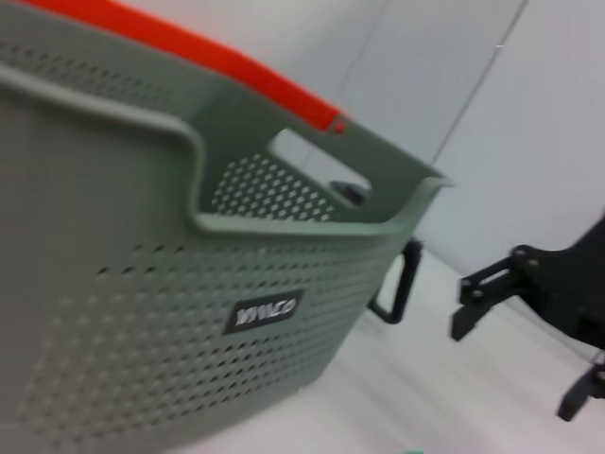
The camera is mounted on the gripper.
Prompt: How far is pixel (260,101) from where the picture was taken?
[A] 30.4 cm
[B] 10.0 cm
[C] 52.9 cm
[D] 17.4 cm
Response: C

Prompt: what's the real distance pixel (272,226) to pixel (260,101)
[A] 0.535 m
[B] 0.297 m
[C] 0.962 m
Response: B

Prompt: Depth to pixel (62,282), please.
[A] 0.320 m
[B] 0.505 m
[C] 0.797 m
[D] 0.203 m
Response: D

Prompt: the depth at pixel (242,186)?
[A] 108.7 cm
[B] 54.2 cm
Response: B

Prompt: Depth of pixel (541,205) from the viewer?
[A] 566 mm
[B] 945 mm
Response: B

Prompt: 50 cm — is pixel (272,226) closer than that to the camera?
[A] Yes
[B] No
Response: A

